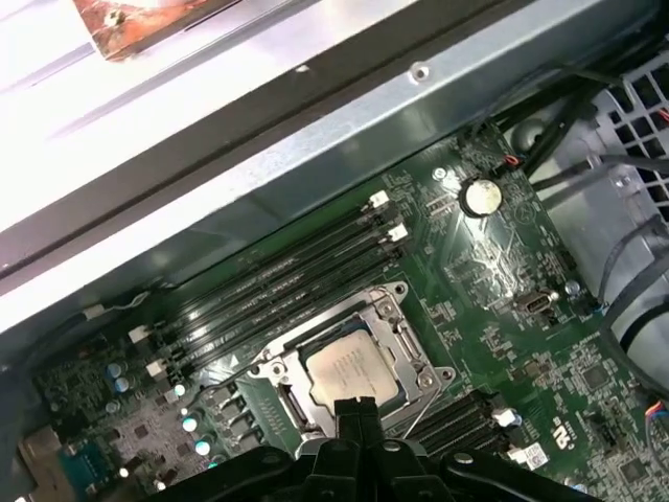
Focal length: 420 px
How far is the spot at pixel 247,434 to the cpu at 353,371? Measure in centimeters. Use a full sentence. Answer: Measured in 3D, the distance from the spot at pixel 247,434 to the cpu at 353,371 is 7.0 cm.
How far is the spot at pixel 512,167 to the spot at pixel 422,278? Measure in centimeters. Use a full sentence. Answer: Measured in 3D, the distance from the spot at pixel 512,167 to the spot at pixel 422,278 is 7.7 cm.
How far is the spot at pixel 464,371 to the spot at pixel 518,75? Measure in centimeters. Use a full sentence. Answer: Measured in 3D, the distance from the spot at pixel 464,371 to the spot at pixel 518,75 is 15.7 cm.
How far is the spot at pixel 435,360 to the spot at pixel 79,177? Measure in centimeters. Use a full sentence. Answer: Measured in 3D, the distance from the spot at pixel 435,360 to the spot at pixel 79,177 is 24.5 cm.
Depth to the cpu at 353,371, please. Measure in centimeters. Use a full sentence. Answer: The cpu at 353,371 sits 22.8 cm from the camera.
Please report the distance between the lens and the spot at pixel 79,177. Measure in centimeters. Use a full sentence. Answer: The scene depth at the spot at pixel 79,177 is 25.9 cm.
